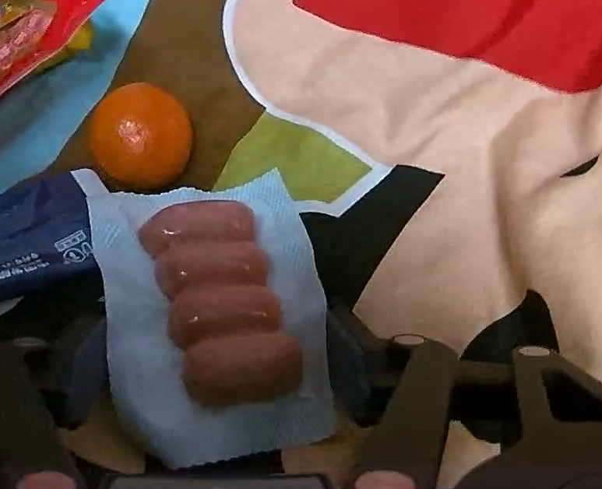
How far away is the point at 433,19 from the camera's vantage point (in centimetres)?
20.5

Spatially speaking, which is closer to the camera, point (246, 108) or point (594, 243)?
point (594, 243)

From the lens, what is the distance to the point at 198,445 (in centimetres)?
12.7

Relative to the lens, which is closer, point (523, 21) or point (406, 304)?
point (406, 304)

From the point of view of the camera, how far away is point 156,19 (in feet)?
0.714

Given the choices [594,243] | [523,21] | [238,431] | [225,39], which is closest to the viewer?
[238,431]

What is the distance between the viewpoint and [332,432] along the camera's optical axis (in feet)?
0.438

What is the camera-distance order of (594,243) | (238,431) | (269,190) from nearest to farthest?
1. (238,431)
2. (594,243)
3. (269,190)

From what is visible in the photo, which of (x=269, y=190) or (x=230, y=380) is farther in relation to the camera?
(x=269, y=190)

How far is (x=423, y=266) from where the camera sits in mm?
174

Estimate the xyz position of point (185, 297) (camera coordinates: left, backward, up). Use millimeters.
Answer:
(28, -140, -13)

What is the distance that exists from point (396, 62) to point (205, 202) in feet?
0.326

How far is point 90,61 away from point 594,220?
19.6cm

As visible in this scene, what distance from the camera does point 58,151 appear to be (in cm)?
20.0

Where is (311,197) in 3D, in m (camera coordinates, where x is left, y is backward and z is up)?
(-0.004, -0.190, 0.015)

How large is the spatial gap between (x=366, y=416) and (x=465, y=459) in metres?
0.037

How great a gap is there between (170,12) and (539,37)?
0.482ft

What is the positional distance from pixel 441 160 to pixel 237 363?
109mm

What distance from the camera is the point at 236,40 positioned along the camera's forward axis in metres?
0.218

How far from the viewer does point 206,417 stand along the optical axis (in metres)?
0.130

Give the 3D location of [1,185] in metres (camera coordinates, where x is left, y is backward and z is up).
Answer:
(0.109, -0.190, 0.020)

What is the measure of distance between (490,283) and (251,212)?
0.076m

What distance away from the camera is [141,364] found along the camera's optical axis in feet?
0.432
